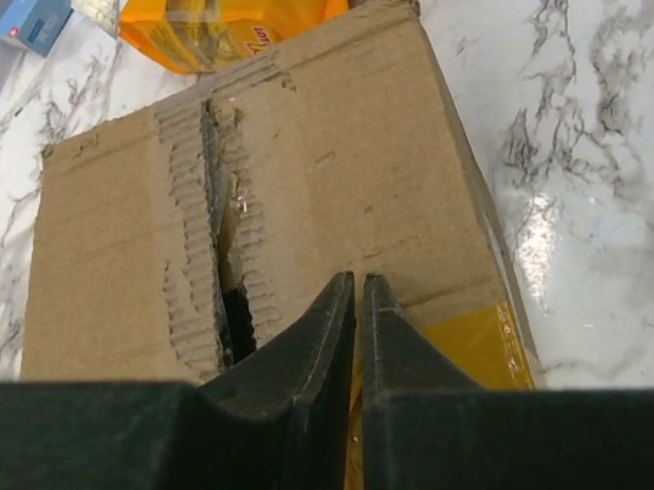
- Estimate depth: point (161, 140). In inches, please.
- 7.4 in
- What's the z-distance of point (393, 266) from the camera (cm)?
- 15.0 cm
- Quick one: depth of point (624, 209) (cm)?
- 29.6 cm
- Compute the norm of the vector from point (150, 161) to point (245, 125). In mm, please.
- 34 mm
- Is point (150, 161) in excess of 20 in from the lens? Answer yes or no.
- No
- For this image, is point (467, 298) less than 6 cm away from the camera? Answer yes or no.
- No
